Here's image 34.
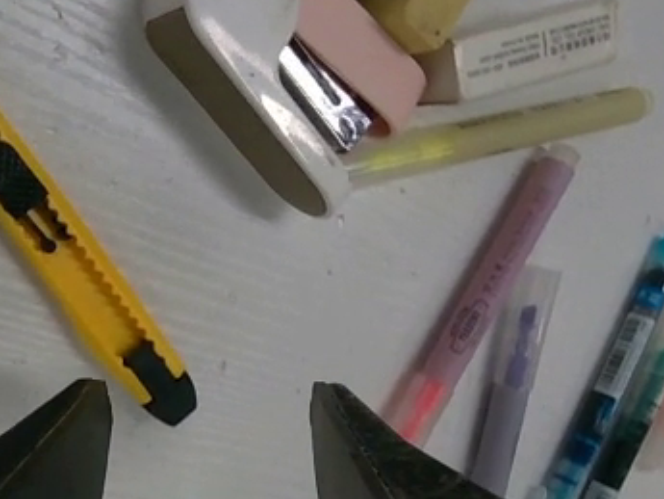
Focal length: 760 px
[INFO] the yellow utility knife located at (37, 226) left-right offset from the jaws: left 0.04m
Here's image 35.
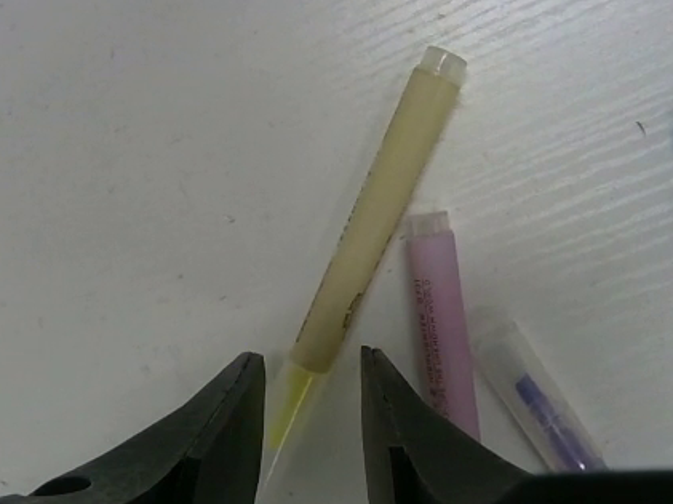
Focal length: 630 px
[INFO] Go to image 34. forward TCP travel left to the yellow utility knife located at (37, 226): 0.04m
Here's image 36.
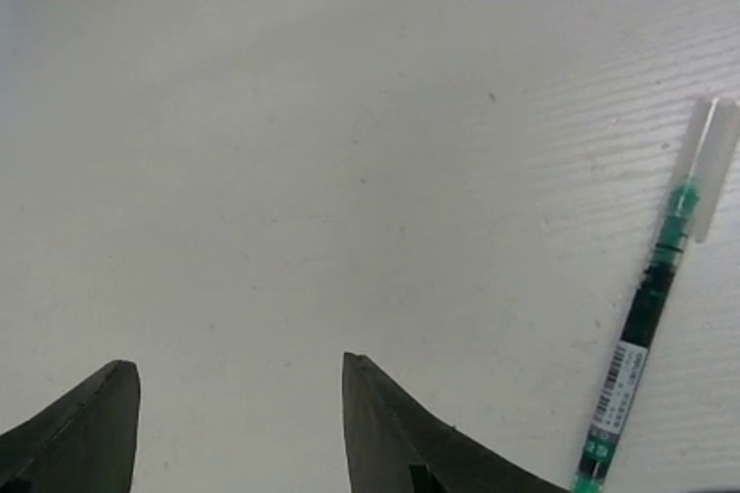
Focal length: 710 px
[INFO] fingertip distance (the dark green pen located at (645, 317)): 0.15m
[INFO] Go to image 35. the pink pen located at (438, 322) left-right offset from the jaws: right 0.03m
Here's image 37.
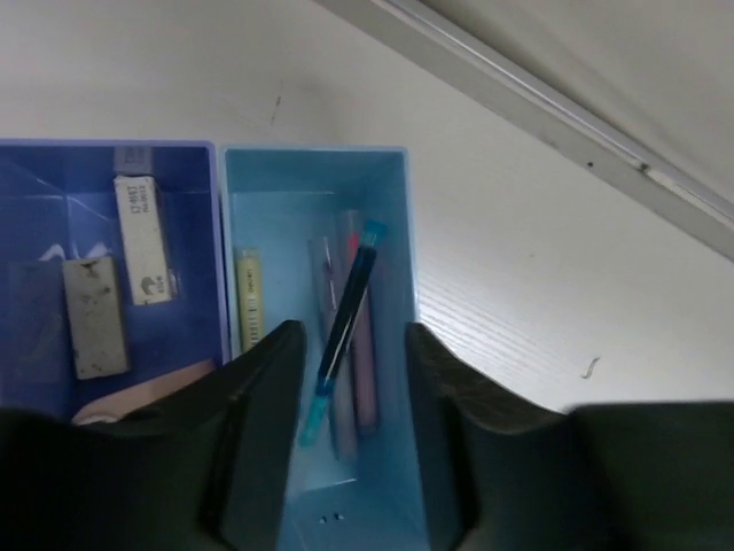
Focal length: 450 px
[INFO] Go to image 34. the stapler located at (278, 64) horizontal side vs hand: right
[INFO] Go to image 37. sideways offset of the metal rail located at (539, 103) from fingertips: right 0.12m
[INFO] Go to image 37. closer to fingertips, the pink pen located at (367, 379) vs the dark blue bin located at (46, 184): the pink pen
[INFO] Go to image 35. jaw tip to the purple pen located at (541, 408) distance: 0.06m
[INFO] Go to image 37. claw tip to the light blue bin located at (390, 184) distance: 0.08m
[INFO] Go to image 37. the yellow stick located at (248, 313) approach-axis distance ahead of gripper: 0.04m
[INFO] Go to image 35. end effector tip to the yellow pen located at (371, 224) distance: 0.04m
